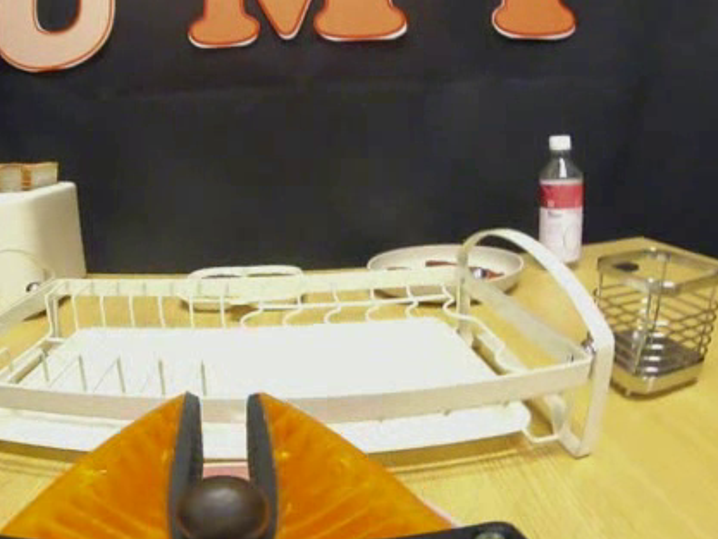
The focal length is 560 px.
(1) Identify the one closer to the camera: pixel (372, 333) or the spoon at (222, 510).
Solution: The spoon at (222, 510)
(2) Identify the one closer to the camera: the bottle at (562, 198) or the dish rack at (248, 359).
Solution: The dish rack
(3) Identify the one closer to the camera: the toaster at (14, 238) or pixel (484, 527).
Solution: Pixel (484, 527)
(4) Identify the one closer to the camera: pixel (527, 422) or pixel (50, 229).
Solution: Pixel (527, 422)
